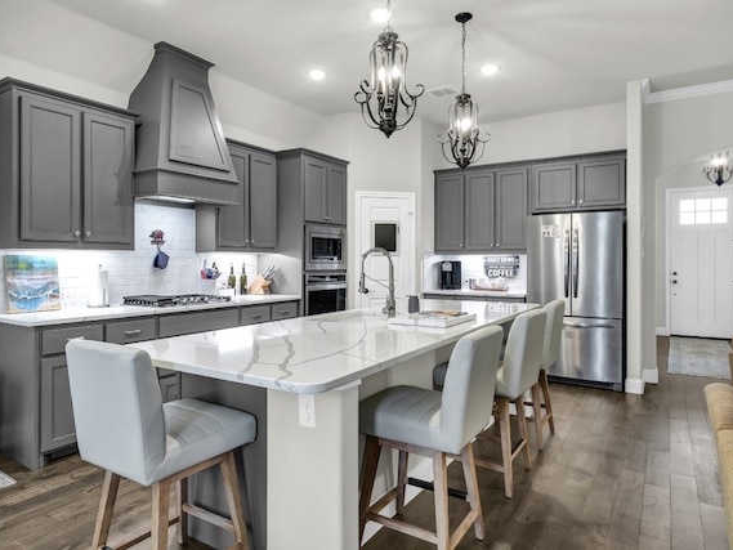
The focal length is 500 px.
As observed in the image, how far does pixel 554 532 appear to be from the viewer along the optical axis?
2379mm

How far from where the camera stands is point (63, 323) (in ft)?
10.3

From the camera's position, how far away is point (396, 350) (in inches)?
79.9

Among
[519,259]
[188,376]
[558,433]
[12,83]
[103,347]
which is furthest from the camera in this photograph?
[519,259]

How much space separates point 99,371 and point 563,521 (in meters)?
2.21

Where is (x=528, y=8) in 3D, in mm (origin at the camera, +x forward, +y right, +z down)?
(3530, 1129, -1857)

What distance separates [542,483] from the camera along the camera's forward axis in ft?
9.50

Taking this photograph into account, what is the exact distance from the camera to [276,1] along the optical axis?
3455 mm

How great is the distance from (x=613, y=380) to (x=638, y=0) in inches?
133

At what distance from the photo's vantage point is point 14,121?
3170mm

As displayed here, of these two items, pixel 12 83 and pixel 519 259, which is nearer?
pixel 12 83

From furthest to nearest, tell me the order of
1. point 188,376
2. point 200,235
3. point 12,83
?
point 200,235 > point 12,83 > point 188,376

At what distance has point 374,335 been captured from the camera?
2.44 m

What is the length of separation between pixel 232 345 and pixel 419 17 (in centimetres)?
281

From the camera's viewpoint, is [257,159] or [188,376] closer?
[188,376]

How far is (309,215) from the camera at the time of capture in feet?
17.5

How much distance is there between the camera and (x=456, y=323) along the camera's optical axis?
2.74m

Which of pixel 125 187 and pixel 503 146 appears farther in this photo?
pixel 503 146

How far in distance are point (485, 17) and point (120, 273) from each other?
11.4 feet

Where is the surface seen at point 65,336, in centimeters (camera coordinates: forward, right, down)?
(315, -191, 39)

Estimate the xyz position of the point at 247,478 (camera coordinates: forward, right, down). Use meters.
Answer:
(2.04, -0.48, 0.83)

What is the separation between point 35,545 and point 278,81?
4.19 meters

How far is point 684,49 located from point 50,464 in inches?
223
